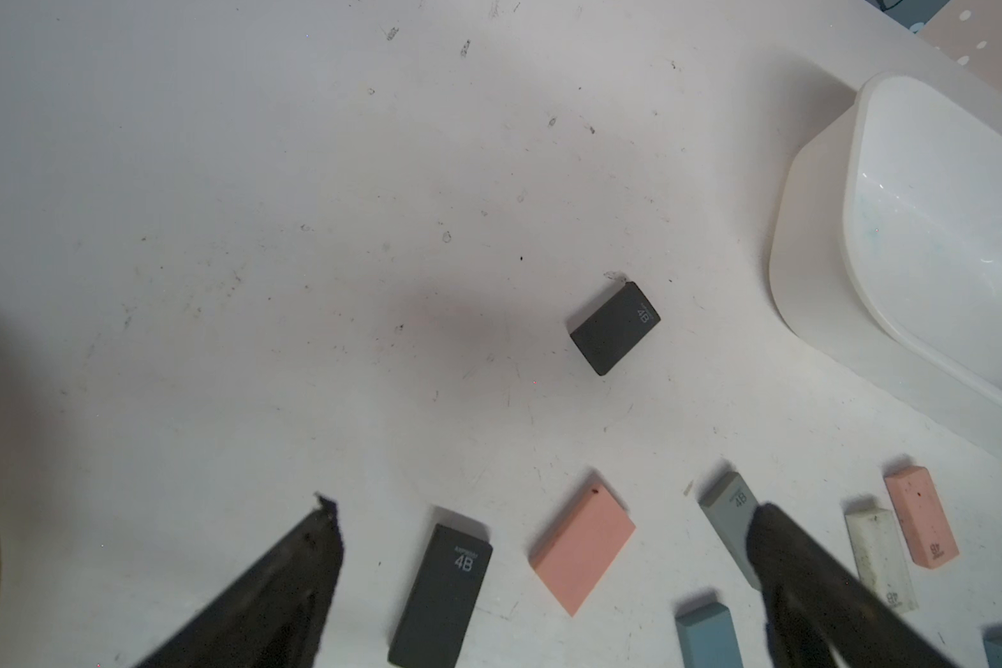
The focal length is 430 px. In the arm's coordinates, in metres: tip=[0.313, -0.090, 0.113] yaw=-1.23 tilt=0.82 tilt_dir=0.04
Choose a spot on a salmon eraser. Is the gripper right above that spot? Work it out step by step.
Salmon eraser: pixel (573, 557)
Where the gripper would land: (467, 476)
Gap right in the image ≈ 0.045 m
Gap up in the image ≈ -0.030 m
Image right, in the arm's axes = (cos(yaw), sin(yaw)) = (cos(-1.23), sin(-1.23)) = (0.334, -0.942)
Image up, in the arm's axes = (-sin(yaw), cos(yaw)) = (0.942, 0.334)
Move = gap right * image right + gap up * image up = 0.045 * (0.334, -0.942) + (-0.030) * (0.942, 0.334) = (-0.013, -0.052) m
Target = tip + move = (0.313, -0.090) + (-0.013, -0.052) = (0.300, -0.142) m
Distance to move = sqrt((-0.013)^2 + (-0.052)^2) = 0.054 m
Lined up (within 0.02 m)? 0.054 >= 0.02, so no
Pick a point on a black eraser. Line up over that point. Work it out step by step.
Black eraser: pixel (620, 323)
Where the gripper would land: (467, 476)
Gap right in the image ≈ 0.072 m
Gap up in the image ≈ 0.067 m
Image right, in the arm's axes = (cos(yaw), sin(yaw)) = (cos(-1.23), sin(-1.23)) = (0.334, -0.942)
Image up, in the arm's axes = (-sin(yaw), cos(yaw)) = (0.942, 0.334)
Move = gap right * image right + gap up * image up = 0.072 * (0.334, -0.942) + 0.067 * (0.942, 0.334) = (0.087, -0.045) m
Target = tip + move = (0.313, -0.090) + (0.087, -0.045) = (0.400, -0.135) m
Distance to move = sqrt(0.087^2 + (-0.045)^2) = 0.098 m
Lined up already (within 0.02 m)? 0.098 >= 0.02, so no
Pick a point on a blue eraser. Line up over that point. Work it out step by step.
Blue eraser: pixel (705, 626)
Where the gripper would land: (467, 476)
Gap right in the image ≈ 0.107 m
Gap up in the image ≈ -0.060 m
Image right, in the arm's axes = (cos(yaw), sin(yaw)) = (cos(-1.23), sin(-1.23)) = (0.334, -0.942)
Image up, in the arm's axes = (-sin(yaw), cos(yaw)) = (0.942, 0.334)
Move = gap right * image right + gap up * image up = 0.107 * (0.334, -0.942) + (-0.060) * (0.942, 0.334) = (-0.021, -0.121) m
Target = tip + move = (0.313, -0.090) + (-0.021, -0.121) = (0.292, -0.211) m
Distance to move = sqrt((-0.021)^2 + (-0.121)^2) = 0.123 m
Lined up already (within 0.02 m)? 0.123 >= 0.02, so no
